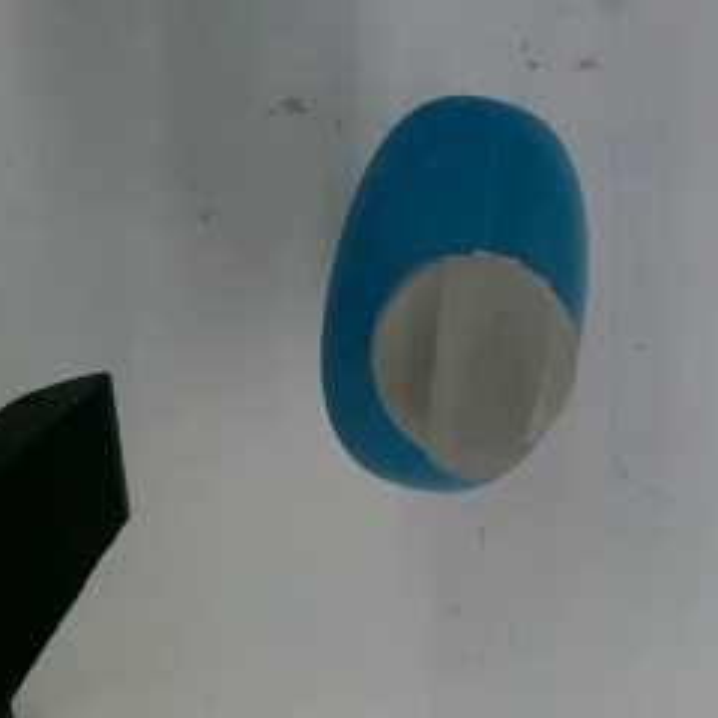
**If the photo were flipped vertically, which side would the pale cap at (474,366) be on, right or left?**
right

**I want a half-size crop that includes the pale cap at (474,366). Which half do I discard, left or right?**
left

